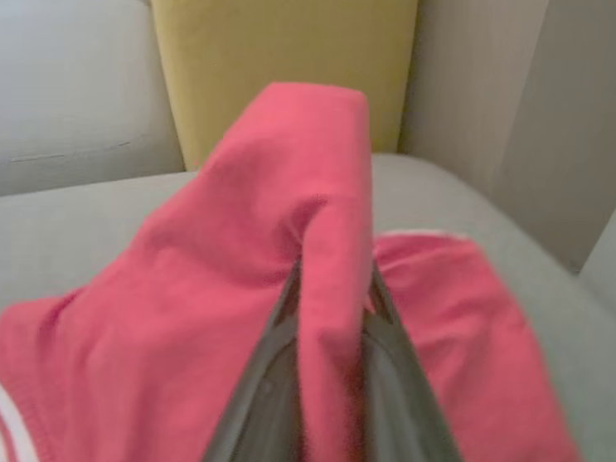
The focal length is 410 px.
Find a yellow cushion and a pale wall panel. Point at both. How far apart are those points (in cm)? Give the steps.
Yellow cushion: pixel (287, 17), depth ≈ 44.0 cm
Pale wall panel: pixel (587, 65), depth ≈ 40.6 cm
Offset across the image ≈ 31.2 cm
Depth offset = 44.0 - 40.6 = 3.4 cm
Distance = sqrt(offset across the image^2 + depth offset^2) = sqrt(31.2^2 + 3.4^2) = 31.4 cm
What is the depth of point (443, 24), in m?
0.48
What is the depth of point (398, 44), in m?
0.51
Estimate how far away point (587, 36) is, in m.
0.39
